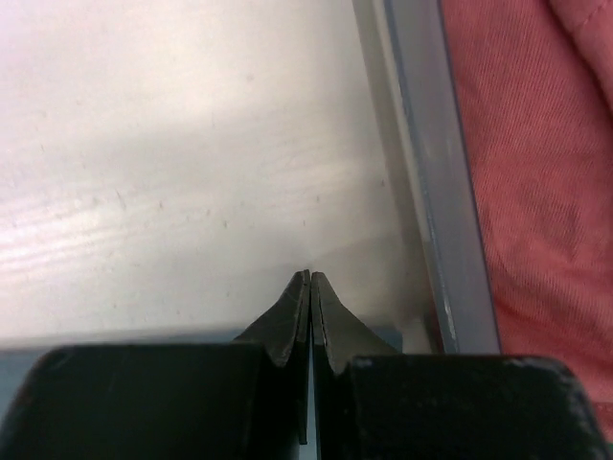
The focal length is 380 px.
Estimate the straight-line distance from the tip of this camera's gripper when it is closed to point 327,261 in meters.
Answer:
0.016

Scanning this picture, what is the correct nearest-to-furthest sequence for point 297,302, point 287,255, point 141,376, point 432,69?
point 141,376
point 297,302
point 432,69
point 287,255

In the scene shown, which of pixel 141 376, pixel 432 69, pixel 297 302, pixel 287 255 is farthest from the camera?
pixel 287 255

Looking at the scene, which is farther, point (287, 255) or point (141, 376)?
point (287, 255)

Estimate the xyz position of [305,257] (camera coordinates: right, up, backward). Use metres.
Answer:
(-0.004, -0.009, -0.160)

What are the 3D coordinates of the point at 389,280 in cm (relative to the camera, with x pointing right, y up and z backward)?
(3.3, -2.0, -16.8)

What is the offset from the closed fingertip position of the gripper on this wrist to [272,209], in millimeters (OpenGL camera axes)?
(-16, 29, -5)

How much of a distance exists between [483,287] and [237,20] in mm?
138

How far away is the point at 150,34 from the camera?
13.7cm

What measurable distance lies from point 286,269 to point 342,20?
103 millimetres

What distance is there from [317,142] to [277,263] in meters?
0.052

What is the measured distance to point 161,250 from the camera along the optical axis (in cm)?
14.8

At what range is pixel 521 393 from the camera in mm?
31

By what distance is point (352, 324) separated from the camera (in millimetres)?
92

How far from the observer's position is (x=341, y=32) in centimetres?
15.0

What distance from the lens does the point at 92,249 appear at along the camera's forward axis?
0.143 metres

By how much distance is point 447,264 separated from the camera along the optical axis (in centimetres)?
14.1

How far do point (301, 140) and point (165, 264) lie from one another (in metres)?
0.074

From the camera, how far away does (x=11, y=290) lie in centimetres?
14.0

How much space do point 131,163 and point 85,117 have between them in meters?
0.022

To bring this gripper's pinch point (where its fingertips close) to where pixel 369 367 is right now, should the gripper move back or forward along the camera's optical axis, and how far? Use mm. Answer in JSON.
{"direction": "back", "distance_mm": 117}

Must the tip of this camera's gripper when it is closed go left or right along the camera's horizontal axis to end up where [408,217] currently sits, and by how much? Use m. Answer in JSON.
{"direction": "right", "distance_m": 0.043}

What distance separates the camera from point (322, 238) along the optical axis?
160mm

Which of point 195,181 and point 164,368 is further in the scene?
point 195,181

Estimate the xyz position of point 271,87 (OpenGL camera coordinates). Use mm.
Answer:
(-17, 58, -148)

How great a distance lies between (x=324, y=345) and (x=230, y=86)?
0.110m
